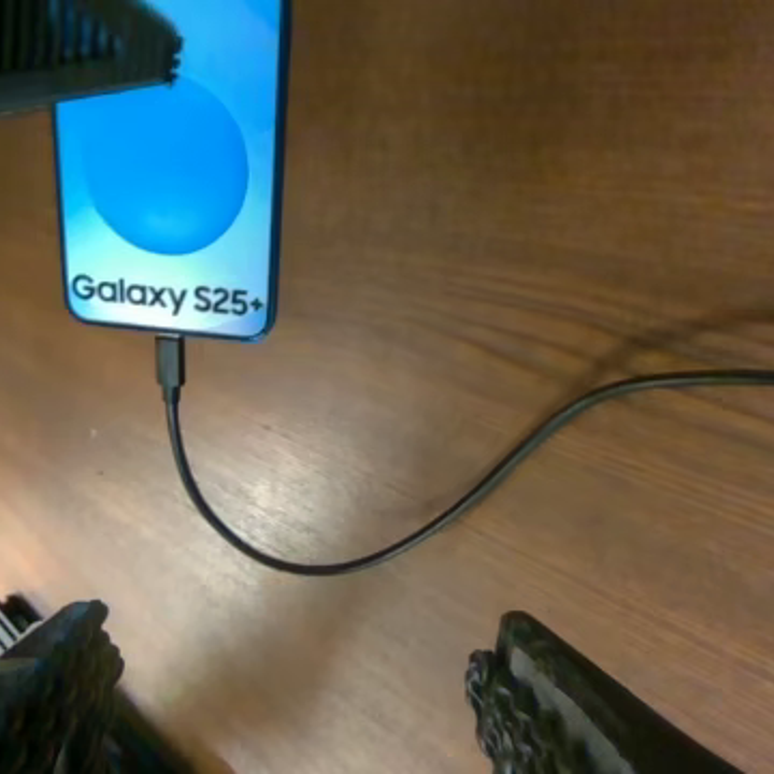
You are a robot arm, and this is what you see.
axial distance tip to the phone near column 168, row 149 - 157 mm
finger alignment to the phone near column 168, row 149 - Left: 43 mm, up: 48 mm
